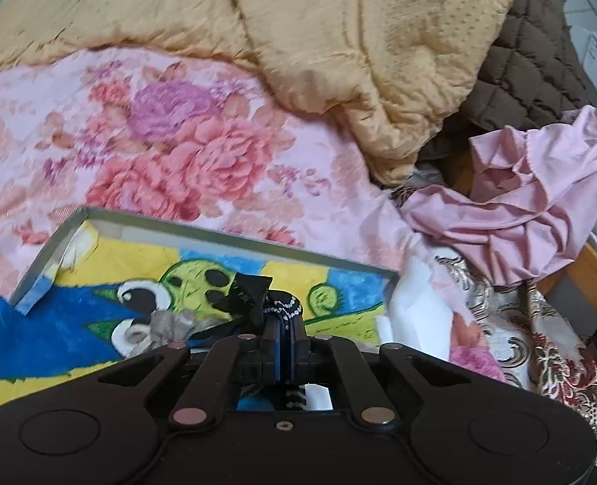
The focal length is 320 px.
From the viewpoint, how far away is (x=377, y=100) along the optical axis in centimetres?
47.4

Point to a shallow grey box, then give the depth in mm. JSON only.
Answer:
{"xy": [238, 239], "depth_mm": 312}

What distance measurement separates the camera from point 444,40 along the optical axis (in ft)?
1.509

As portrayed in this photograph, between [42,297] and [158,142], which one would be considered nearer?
[42,297]

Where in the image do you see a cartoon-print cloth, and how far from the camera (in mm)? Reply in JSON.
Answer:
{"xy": [45, 329], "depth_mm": 184}

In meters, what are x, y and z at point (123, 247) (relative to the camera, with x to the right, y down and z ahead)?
(-0.171, 0.005, 0.282)

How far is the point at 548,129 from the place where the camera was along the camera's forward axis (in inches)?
16.08

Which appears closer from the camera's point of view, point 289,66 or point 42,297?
point 42,297

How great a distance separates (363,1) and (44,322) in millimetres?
797

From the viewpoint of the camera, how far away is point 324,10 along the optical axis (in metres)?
0.549

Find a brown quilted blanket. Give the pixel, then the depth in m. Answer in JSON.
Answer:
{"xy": [530, 63], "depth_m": 0.418}

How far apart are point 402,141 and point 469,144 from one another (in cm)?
16.8

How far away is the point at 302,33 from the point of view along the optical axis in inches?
19.63

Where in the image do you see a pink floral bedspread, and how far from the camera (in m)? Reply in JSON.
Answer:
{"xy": [152, 153], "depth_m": 0.375}

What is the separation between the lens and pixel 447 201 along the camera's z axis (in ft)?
1.476

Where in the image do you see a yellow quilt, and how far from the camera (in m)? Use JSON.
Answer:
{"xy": [324, 37], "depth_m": 0.532}

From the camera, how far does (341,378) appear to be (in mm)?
77

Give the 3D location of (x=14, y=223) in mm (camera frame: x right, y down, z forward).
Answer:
(-281, -20, 225)

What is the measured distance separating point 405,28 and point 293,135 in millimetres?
351

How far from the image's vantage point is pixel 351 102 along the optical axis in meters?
0.459

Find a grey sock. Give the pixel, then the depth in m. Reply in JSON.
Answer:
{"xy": [170, 324], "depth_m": 0.192}

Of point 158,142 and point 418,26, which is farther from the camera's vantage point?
point 418,26

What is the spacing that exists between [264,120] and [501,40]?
493 mm
